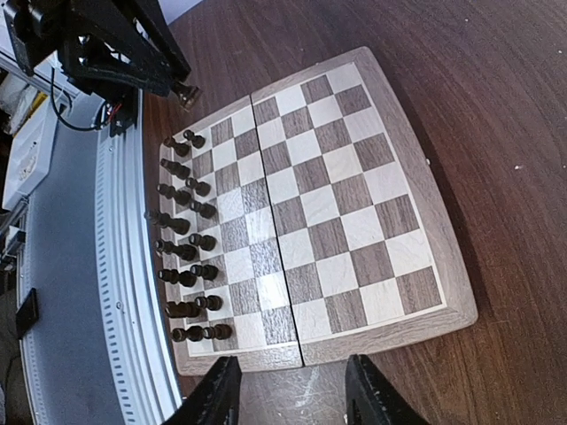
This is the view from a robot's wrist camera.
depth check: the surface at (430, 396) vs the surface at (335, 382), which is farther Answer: surface at (335, 382)
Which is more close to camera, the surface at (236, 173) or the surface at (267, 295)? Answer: surface at (267, 295)
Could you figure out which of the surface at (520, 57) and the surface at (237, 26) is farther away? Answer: surface at (237, 26)
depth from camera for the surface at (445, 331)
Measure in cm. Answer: 19
